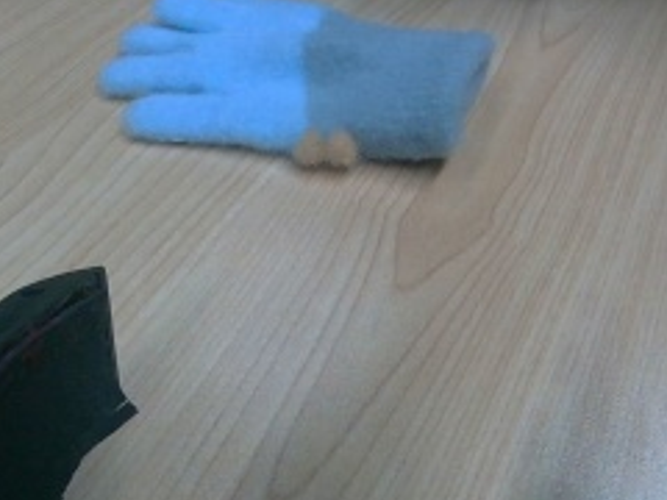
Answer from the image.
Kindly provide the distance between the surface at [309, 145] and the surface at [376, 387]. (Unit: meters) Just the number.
0.079
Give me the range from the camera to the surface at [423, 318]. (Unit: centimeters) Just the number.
14.4
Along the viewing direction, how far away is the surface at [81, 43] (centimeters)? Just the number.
23.7
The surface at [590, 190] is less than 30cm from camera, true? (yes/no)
yes
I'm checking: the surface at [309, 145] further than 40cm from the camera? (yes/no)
no
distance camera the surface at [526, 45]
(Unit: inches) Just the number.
8.9
